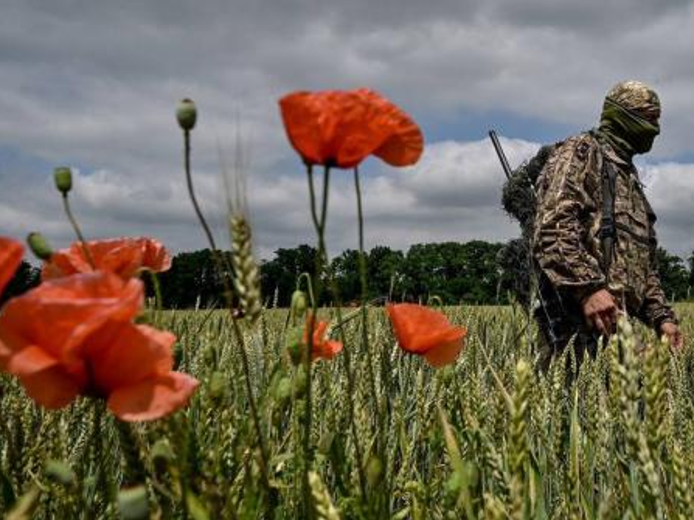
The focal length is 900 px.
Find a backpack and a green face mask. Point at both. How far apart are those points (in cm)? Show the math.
Backpack: at (523, 219), depth ≈ 290.9 cm
Green face mask: at (626, 131), depth ≈ 279.9 cm
Offset in the image plane ≈ 41.2 cm
Depth offset = 290.9 − 279.9 = 11.0 cm
Straight-line distance = √(offset in the image plane² + depth offset²) = √(41.2² + 11.0²) = 42.6 cm
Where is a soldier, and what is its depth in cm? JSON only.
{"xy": [600, 230], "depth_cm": 256.3}
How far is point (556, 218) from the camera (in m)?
2.443
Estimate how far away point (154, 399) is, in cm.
77.5
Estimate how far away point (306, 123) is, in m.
0.860
